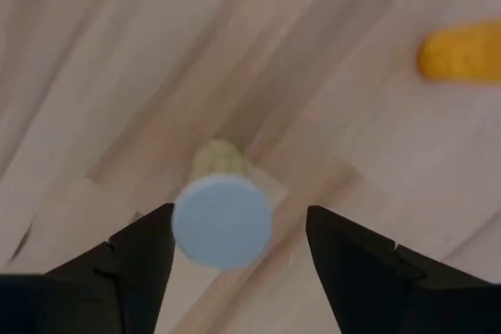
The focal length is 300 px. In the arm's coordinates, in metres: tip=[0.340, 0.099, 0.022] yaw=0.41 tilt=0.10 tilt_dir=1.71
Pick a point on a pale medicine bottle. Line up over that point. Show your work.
Pale medicine bottle: pixel (223, 221)
Going straight down, the gripper lands at: (248, 222)
Gap right in the image: about -0.011 m
Gap up in the image: about 0.013 m
Image right, in the arm's axes = (cos(yaw), sin(yaw)) = (cos(0.41), sin(0.41)) = (0.917, 0.399)
Image up, in the arm's axes = (-sin(yaw), cos(yaw)) = (-0.399, 0.917)
Move = gap right * image right + gap up * image up = -0.011 * (0.917, 0.399) + 0.013 * (-0.399, 0.917) = (-0.015, 0.008) m
Goal = tip + move = (0.340, 0.099) + (-0.015, 0.008) = (0.325, 0.107) m
Distance to move = sqrt((-0.015)^2 + 0.008^2) = 0.017 m
Lined up already (within 0.02 m)? 0.017 < 0.02, so yes
